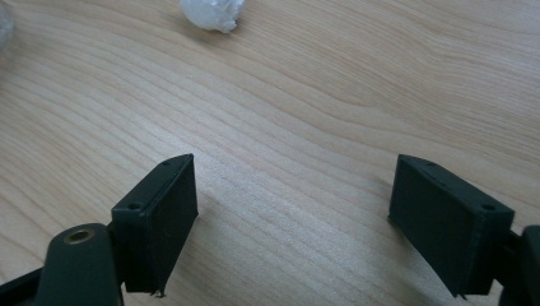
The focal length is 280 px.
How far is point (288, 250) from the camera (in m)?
0.10
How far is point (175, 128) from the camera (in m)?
0.13
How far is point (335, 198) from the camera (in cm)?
11.1
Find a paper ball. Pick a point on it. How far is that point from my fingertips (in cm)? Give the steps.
Where the fingertips would meet: pixel (291, 168), depth ≈ 11.2 cm
Paper ball: pixel (212, 14), depth ≈ 13.4 cm
Ahead = object depth - fingertip depth = 13.4 - 11.2 = 2.2 cm
Right of the fingertips ≈ -3.7 cm
Down from the fingertips ≈ -7.4 cm
Distance = √(ahead² + right² + down²) = √(2.2² + (-3.7)² + (-7.4)²) = 8.6 cm
